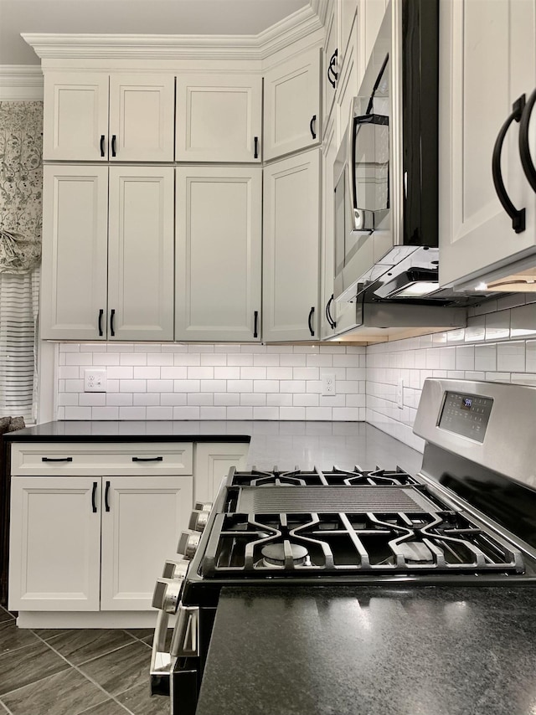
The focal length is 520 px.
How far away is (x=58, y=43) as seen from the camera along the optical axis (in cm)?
268

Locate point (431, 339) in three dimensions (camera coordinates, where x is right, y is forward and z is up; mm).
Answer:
(577, 1841, 63)

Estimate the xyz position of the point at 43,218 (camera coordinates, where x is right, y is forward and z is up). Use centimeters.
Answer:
(-116, 271, 72)

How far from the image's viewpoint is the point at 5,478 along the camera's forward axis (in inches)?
98.3

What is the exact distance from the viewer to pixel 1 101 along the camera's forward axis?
3.04m

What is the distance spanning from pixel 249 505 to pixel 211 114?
224cm

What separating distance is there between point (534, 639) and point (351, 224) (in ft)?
2.86

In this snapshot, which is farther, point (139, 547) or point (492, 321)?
point (139, 547)

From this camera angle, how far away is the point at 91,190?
2705 mm

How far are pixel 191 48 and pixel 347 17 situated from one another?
138 cm

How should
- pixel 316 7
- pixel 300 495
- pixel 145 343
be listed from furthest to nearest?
pixel 145 343 > pixel 316 7 > pixel 300 495

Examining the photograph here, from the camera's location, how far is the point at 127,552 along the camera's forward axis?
2410 mm

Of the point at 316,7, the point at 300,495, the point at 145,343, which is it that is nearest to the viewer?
the point at 300,495

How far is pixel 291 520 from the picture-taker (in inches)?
41.8

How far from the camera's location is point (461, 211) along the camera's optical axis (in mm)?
771

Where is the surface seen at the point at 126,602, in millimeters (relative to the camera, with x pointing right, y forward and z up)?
(-648, 2398, -1124)

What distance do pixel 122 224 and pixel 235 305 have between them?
2.36 ft

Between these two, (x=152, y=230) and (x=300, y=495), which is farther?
(x=152, y=230)

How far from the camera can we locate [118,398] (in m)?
2.99

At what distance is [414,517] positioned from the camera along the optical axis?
106 centimetres

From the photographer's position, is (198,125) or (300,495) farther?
(198,125)

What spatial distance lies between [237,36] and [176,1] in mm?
358

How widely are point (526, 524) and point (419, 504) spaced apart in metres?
0.25
